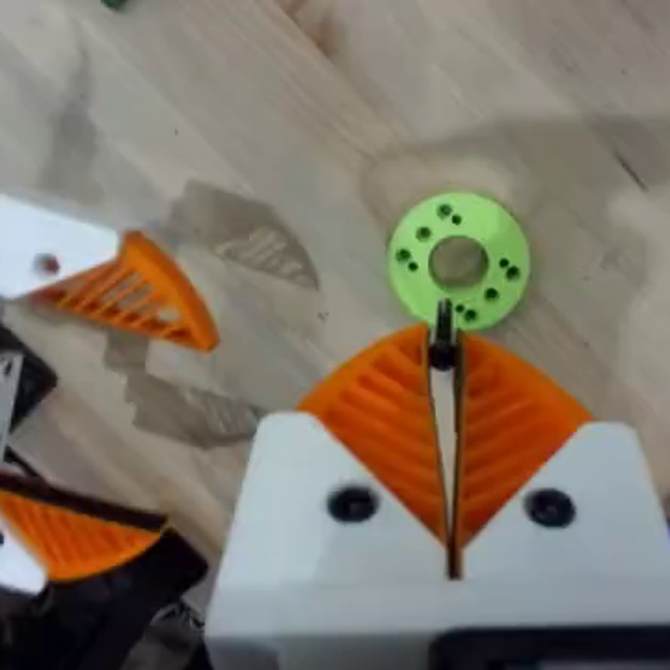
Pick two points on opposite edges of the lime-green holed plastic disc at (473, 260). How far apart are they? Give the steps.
Actual size ≈ 8.9 cm
Edges: (389, 247), (528, 270)
Apparent size = sqrt((528 - 389)^2 + (270 - 247)^2) = 141 px
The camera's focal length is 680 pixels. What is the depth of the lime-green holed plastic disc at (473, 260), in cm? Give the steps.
Distance = focal length * actual size / apparent size = 680 * 8.9 / 141 = 42.9 cm
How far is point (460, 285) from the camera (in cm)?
43.9
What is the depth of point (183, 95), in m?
0.424
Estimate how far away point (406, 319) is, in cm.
45.3
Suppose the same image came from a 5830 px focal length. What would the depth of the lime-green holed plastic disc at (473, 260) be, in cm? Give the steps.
Distance = focal length * actual size / apparent size = 5830 * 8.9 / 141 = 368.0 cm
